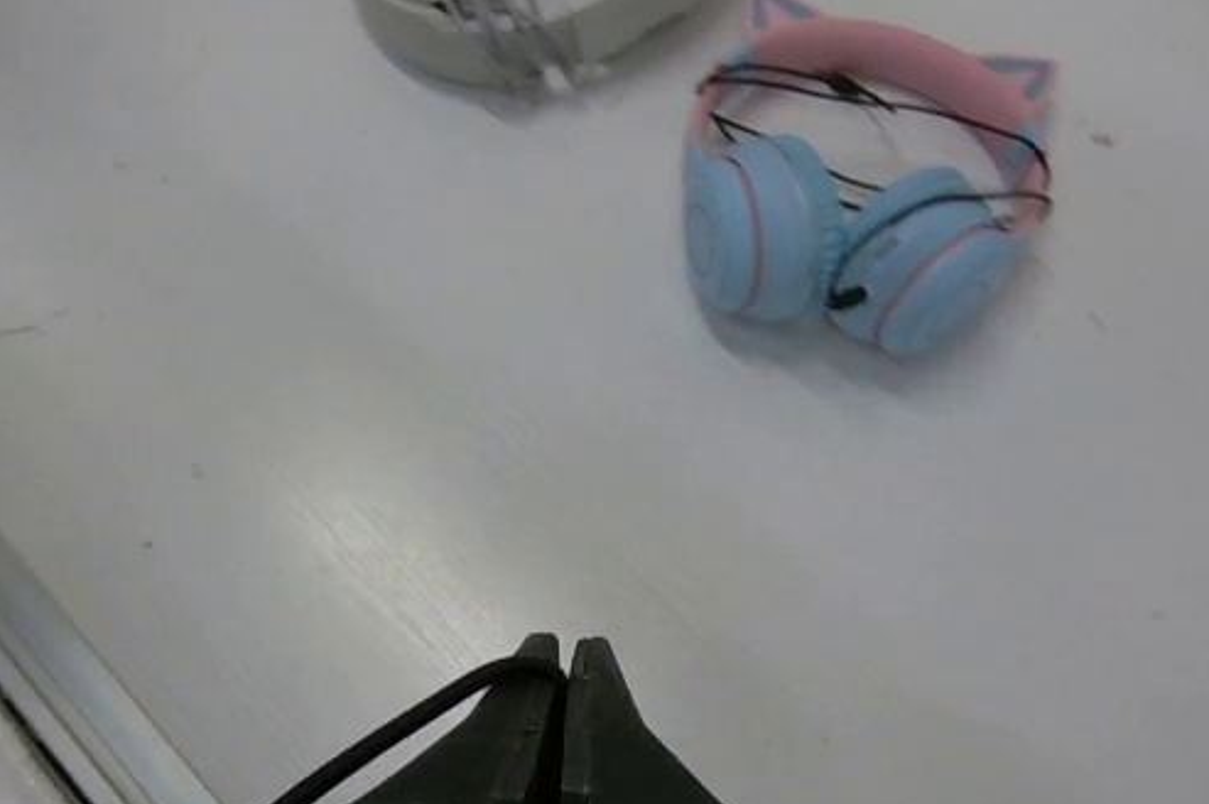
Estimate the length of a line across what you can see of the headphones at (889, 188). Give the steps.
Physical span ~ 16.6 cm
Endpoints: (690, 136), (1033, 226)
Span in pixels = sqrt((1033 - 690)**2 + (226 - 136)**2) = 355 px
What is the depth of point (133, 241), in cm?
48.8
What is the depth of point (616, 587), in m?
0.423
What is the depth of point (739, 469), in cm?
44.4
